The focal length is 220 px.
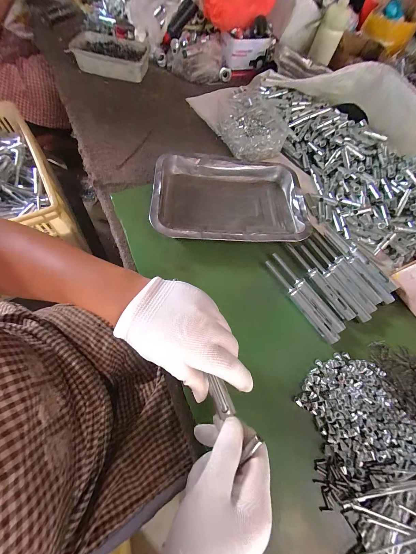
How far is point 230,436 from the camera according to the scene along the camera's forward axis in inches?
7.32

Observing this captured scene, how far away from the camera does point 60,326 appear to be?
0.378 m

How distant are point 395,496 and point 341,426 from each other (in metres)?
0.072

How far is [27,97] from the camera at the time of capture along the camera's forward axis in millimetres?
716

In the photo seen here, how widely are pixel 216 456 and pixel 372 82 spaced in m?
0.714

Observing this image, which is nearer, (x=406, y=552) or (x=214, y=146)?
(x=406, y=552)

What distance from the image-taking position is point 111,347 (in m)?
0.388

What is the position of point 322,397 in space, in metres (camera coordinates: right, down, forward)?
(0.139, 0.147, 0.267)

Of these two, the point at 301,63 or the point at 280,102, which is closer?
the point at 280,102

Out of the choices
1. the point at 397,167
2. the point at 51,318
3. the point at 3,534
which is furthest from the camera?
the point at 397,167

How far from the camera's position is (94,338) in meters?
0.382

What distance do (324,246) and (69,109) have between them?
2.009ft

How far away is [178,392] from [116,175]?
0.386 m

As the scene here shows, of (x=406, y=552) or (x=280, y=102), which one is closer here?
(x=406, y=552)

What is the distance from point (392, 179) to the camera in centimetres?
43.8

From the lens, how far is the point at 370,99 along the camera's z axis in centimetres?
49.8

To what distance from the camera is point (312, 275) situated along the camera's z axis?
334 mm

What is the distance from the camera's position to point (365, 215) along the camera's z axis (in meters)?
0.397

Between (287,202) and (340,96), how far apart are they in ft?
1.136

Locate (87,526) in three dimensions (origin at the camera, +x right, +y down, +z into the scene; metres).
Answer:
(-0.149, 0.310, 0.272)

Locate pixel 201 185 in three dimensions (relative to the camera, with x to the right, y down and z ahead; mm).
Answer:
(-12, -176, 420)

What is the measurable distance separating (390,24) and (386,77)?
508 mm

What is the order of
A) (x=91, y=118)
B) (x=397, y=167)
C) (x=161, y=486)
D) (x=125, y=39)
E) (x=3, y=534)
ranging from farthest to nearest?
(x=125, y=39)
(x=91, y=118)
(x=397, y=167)
(x=161, y=486)
(x=3, y=534)
